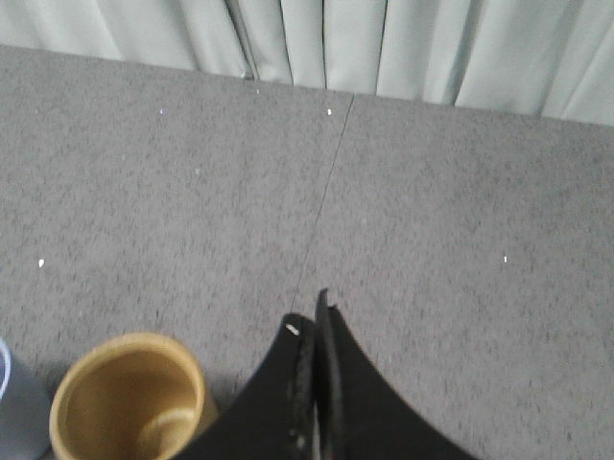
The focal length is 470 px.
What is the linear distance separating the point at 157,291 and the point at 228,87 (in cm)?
33.6

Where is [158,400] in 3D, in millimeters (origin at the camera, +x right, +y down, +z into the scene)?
(-101, 127, 332)

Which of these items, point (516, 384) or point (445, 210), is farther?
point (445, 210)

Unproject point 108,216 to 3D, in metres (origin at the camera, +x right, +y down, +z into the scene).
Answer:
(-0.212, -0.003, 0.515)

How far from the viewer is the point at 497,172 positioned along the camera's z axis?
55.9 cm

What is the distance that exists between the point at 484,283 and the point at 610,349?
115 millimetres

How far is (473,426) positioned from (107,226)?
39.8 centimetres

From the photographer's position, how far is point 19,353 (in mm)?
414

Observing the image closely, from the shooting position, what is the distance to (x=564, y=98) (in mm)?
609

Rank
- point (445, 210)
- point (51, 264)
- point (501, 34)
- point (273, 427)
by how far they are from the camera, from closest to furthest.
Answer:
point (273, 427)
point (51, 264)
point (445, 210)
point (501, 34)

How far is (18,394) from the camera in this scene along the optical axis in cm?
30.5

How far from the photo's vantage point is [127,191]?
540mm

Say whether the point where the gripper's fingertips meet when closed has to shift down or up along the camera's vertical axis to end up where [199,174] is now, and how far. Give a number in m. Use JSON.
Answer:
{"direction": "up", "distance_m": 0.084}

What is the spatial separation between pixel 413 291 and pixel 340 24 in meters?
0.346

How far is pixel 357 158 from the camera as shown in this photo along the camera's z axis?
0.576 meters

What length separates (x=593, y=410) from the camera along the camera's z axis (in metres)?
0.384

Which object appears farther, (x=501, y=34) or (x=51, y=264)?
(x=501, y=34)

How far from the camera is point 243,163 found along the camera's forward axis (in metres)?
0.570

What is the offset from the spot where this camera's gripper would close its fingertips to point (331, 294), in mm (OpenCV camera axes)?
(23, 41, 335)

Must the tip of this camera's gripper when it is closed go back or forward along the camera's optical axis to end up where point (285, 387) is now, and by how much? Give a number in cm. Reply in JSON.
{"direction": "back", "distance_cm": 3.7}

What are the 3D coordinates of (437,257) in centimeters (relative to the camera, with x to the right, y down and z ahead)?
(13.6, 3.9, 48.1)

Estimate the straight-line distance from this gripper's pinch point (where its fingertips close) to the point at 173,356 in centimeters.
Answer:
18.9

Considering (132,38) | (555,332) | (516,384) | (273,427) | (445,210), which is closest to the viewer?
(273,427)

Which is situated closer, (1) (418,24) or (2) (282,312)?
(2) (282,312)

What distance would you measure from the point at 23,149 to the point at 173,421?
1.359ft

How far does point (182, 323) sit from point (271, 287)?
0.287ft

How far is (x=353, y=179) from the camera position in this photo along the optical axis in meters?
0.552
